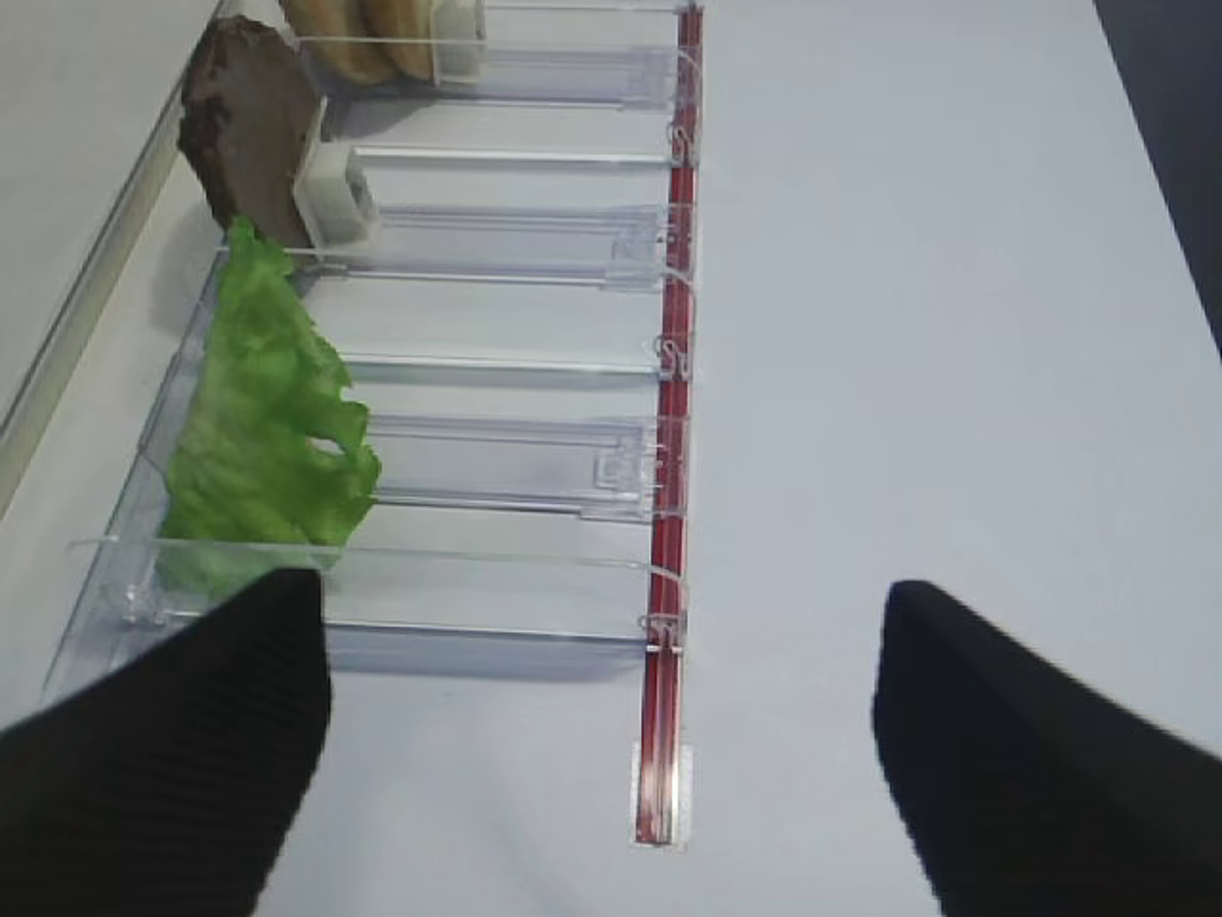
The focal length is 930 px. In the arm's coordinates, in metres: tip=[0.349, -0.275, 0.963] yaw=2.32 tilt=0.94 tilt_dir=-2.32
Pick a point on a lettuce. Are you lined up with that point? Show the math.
Lettuce: pixel (273, 467)
Spot straight below the gripper: (666, 830)
Gap right in the picture ≈ -0.109 m
Gap up in the picture ≈ 0.091 m
Picture right, in the arm's axes = (cos(yaw), sin(yaw)) = (cos(2.32), sin(2.32)) = (-0.681, 0.732)
Picture up, in the arm's axes = (-sin(yaw), cos(yaw)) = (-0.732, -0.681)
Move = gap right * picture right + gap up * picture up = -0.109 * (-0.681, 0.732) + 0.091 * (-0.732, -0.681) = (0.008, -0.142) m
New position = tip + move = (0.349, -0.275) + (0.008, -0.142) = (0.357, -0.417) m
Distance to move = sqrt(0.008^2 + (-0.142)^2) = 0.142 m
Lined up (within 0.02 m)? 0.142 >= 0.02, so no
